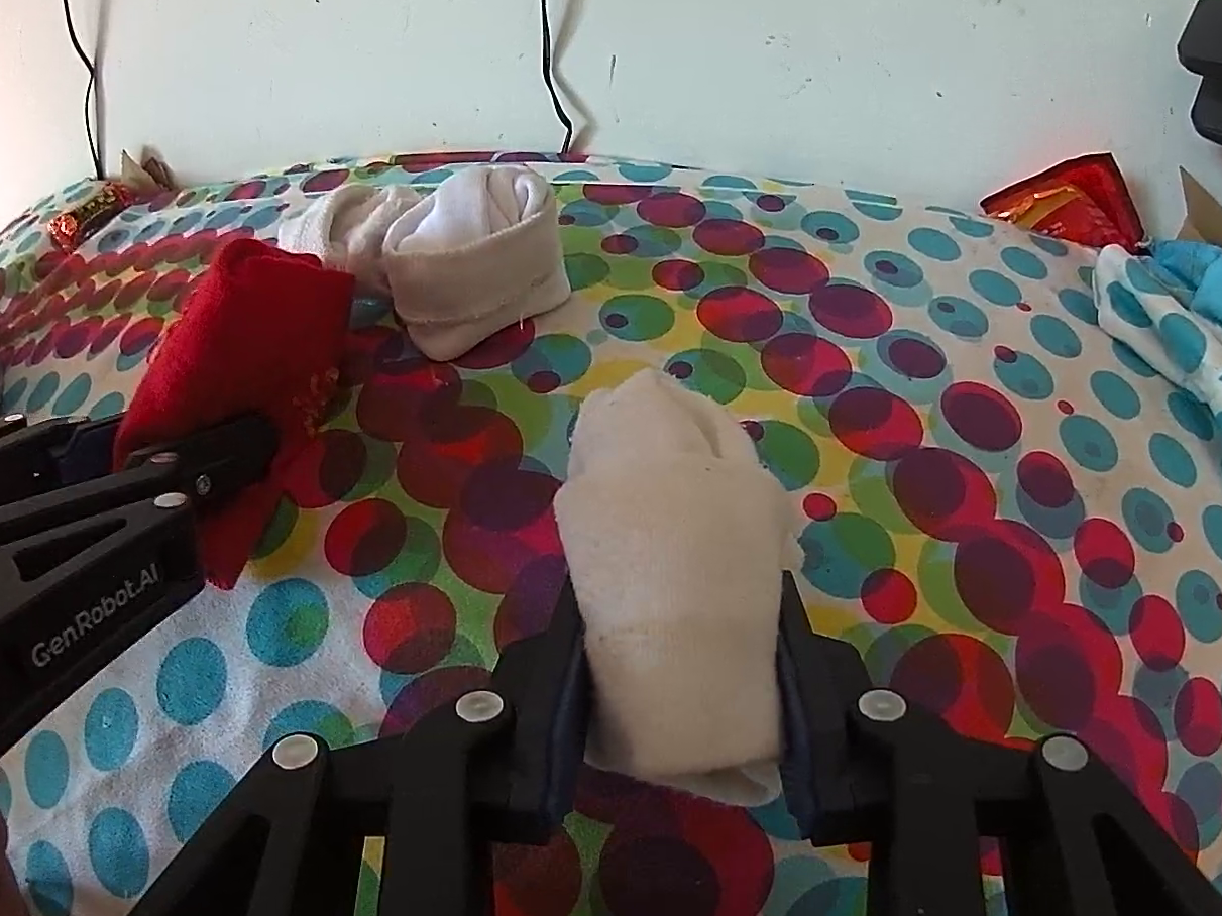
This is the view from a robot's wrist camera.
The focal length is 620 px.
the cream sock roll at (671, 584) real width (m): 0.03
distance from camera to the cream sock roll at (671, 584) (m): 0.09
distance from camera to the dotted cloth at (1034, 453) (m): 0.17
